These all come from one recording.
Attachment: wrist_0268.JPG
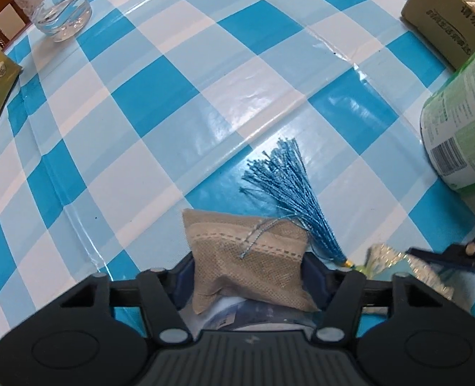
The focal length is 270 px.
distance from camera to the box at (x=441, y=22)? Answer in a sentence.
That's 15.9 cm.

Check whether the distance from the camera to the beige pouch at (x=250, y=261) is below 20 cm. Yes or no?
Yes

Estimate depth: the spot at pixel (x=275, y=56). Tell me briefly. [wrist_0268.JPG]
Roughly 19.4 cm from the viewpoint.

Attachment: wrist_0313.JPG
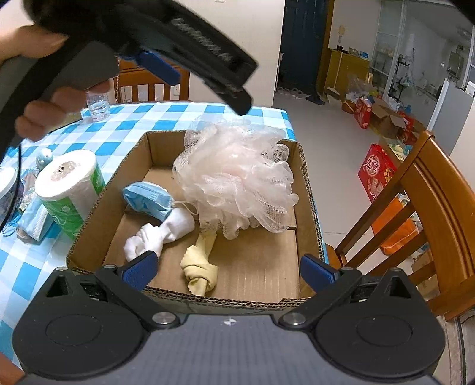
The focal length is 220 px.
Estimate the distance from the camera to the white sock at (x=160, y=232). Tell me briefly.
Close to 24.7 cm.

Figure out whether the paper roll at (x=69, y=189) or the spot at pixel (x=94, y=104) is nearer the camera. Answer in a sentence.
The paper roll at (x=69, y=189) is closest.

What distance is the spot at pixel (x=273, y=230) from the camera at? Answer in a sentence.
I'd say 22.0 cm.

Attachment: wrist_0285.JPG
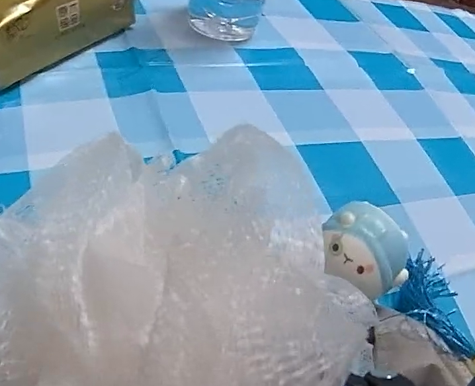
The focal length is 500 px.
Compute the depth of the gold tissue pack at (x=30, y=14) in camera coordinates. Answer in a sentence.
It's roughly 27.6 cm from the lens.

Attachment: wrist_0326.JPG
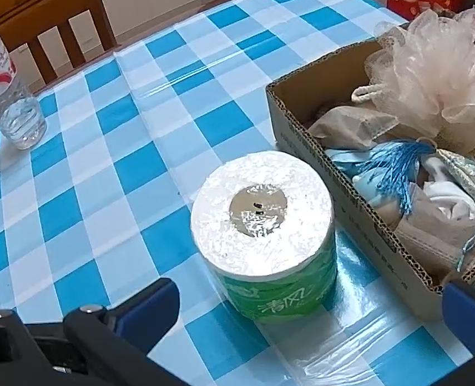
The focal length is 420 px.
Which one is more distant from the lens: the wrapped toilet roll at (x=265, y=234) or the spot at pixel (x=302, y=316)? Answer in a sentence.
My answer is the spot at pixel (x=302, y=316).

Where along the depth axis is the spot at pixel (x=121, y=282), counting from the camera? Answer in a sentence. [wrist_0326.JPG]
It's about 38.7 cm away.

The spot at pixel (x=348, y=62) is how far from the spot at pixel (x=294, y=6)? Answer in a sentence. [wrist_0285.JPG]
That's roughly 9.5 cm.

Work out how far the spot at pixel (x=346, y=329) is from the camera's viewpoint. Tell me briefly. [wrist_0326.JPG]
31.4 cm, roughly.

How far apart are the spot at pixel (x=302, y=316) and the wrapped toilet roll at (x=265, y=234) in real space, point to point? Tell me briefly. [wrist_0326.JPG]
Estimated: 10.2 cm.

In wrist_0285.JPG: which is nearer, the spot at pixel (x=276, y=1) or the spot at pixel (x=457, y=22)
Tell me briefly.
the spot at pixel (x=276, y=1)

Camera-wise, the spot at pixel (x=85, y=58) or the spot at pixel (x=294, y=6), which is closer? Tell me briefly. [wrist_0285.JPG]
Looks like the spot at pixel (x=85, y=58).

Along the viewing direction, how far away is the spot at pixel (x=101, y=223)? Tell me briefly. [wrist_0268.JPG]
17.4 cm or so.

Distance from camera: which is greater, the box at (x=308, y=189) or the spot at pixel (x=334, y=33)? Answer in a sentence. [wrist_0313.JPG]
The spot at pixel (x=334, y=33) is more distant.

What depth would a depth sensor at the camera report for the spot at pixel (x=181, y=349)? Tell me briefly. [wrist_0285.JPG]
11.9 cm from the camera.

